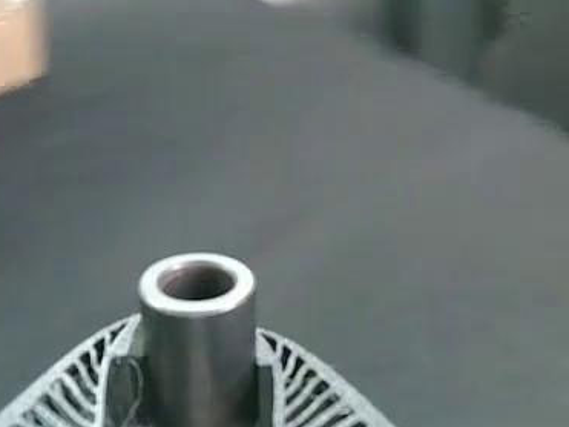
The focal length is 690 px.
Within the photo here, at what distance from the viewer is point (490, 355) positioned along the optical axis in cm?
30.4

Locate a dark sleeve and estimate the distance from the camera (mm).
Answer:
(194, 397), 118 mm

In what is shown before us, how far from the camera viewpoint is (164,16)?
0.51 meters

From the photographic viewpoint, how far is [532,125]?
18.14 inches

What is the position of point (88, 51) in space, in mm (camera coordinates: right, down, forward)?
(-130, -107, 454)

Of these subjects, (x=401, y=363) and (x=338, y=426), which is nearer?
(x=338, y=426)

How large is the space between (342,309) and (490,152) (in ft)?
0.56

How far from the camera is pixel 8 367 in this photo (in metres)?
0.26

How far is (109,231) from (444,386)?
16.7 centimetres

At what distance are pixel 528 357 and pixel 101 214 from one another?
207 mm

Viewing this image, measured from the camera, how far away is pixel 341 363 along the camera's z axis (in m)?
0.29

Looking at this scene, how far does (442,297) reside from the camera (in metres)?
0.33

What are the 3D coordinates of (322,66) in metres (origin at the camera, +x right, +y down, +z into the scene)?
(0.026, -0.101, 0.484)

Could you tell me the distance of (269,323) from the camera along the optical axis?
0.30 meters

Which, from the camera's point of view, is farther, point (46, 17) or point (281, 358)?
point (46, 17)

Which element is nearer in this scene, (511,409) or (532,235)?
(511,409)

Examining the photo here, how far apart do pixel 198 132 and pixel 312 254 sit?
112 millimetres

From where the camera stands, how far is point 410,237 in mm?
357
